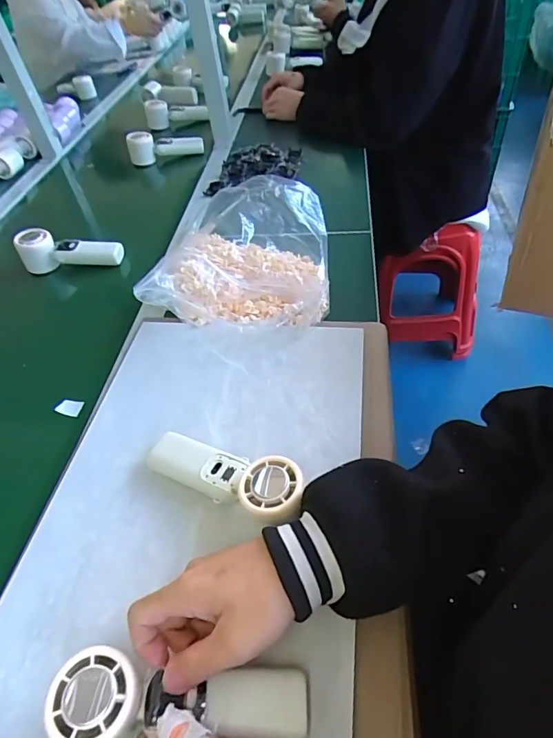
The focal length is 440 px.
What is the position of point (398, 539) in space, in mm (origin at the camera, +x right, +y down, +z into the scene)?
(86, 119, 309)

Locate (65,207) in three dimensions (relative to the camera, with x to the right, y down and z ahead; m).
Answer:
(-0.583, -0.446, 1.218)

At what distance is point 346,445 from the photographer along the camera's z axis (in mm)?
445

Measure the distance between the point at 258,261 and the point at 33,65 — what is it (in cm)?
180.0

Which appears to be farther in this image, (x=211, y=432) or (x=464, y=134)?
(x=464, y=134)

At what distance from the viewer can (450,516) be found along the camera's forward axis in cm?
29.8

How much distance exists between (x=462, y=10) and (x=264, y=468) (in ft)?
2.808

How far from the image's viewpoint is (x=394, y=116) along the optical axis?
95.0cm

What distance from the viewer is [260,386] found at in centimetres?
51.0

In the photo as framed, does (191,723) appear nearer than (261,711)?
Yes

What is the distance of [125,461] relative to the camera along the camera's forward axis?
17.88 inches

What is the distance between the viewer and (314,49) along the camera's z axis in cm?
150.9

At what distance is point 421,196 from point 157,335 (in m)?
0.911

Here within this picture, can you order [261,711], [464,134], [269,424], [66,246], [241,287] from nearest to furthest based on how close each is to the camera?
[261,711], [269,424], [241,287], [66,246], [464,134]

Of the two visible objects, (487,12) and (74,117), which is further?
(74,117)

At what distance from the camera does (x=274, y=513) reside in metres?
0.349

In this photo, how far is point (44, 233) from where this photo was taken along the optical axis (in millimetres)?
719

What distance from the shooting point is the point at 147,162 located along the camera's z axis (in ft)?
3.299

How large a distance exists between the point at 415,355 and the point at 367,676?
1.291 metres

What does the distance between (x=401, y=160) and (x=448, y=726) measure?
3.558ft

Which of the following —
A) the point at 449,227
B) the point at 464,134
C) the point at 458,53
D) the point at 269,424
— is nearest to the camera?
the point at 269,424

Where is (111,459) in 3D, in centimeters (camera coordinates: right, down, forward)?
(-17.1, 9.3, 45.7)

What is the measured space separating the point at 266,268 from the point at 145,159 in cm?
58.4
